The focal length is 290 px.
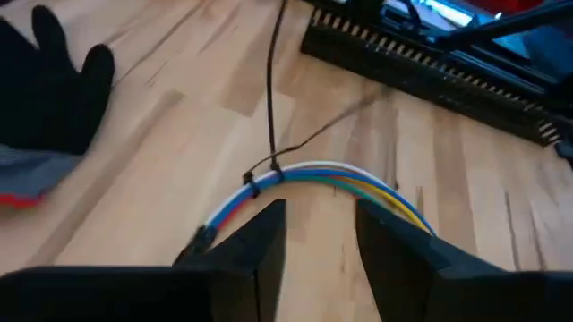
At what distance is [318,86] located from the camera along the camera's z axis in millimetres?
365

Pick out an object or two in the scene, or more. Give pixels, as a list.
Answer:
- thin black tie (274,165)

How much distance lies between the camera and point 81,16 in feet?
1.031

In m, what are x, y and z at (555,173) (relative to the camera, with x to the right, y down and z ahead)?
(0.373, 0.013, 0.401)

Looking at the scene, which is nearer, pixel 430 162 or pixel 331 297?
pixel 331 297

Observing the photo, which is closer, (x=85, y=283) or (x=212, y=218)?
(x=85, y=283)

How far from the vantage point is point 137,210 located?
0.220 metres

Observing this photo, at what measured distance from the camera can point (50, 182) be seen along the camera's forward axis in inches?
8.00

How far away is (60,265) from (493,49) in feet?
2.177

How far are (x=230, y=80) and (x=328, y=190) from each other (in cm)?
16.4

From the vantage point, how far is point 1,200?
0.591 ft

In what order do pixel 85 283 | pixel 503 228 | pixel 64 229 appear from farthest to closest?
pixel 503 228
pixel 64 229
pixel 85 283

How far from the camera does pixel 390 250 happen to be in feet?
0.245

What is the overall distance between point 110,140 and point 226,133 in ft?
0.326

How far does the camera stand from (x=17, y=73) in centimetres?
22.6

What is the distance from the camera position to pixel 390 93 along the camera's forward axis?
400 millimetres

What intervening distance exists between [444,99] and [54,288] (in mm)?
464

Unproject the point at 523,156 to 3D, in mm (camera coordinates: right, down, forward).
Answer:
(330, -11, 404)
